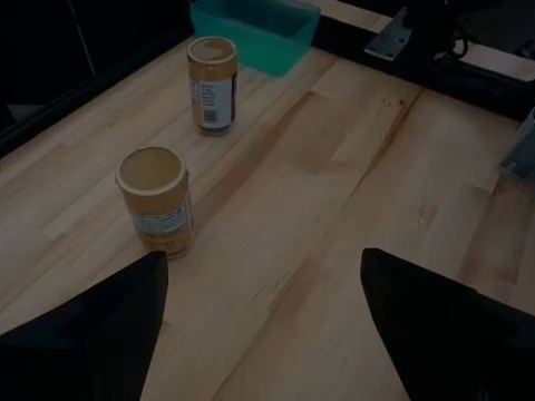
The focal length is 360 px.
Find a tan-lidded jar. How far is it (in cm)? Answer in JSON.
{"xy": [153, 173], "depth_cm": 30.4}
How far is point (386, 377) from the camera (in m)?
0.310
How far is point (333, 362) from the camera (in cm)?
31.7
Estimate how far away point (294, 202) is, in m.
0.425
